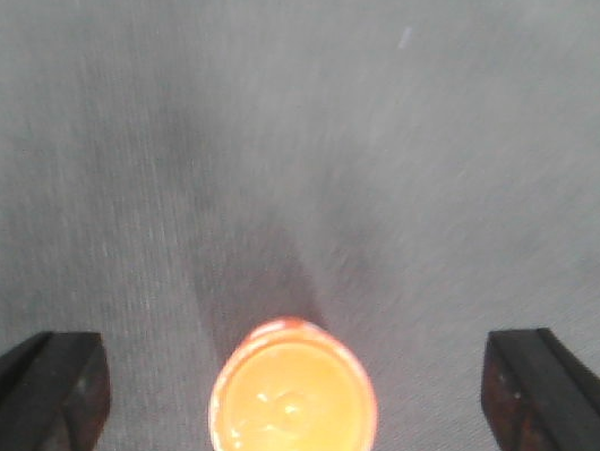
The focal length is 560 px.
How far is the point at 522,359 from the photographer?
9.8cm

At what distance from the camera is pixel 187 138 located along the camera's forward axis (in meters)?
0.24

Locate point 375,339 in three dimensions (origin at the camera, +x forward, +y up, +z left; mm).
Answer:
(228, -46, -30)

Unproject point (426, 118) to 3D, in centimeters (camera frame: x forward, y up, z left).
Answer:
(24.3, 4.7, -5.5)

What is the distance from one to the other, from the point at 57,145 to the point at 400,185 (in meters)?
0.15

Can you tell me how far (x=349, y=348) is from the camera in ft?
0.75

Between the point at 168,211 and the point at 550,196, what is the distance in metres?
0.16

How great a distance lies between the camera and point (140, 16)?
0.25 m

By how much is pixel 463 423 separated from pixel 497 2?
181mm

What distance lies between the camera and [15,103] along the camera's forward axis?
24.3 centimetres

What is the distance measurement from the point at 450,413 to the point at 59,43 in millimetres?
228

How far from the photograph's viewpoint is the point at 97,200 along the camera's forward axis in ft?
0.78

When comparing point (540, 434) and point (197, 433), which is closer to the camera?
point (540, 434)

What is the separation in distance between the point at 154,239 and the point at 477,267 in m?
0.13

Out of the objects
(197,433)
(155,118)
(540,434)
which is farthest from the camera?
(155,118)

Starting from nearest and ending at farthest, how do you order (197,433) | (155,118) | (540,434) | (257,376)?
(540,434) < (257,376) < (197,433) < (155,118)

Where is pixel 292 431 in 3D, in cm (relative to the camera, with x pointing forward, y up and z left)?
(15.7, -5.7, 0.2)

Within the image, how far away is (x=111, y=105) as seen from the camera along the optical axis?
0.24m

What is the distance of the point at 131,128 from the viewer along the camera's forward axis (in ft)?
0.79

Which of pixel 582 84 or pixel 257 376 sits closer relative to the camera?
pixel 257 376

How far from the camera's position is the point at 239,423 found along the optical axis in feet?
0.52

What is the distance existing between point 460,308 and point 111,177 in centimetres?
15.6

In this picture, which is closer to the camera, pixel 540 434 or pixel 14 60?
pixel 540 434
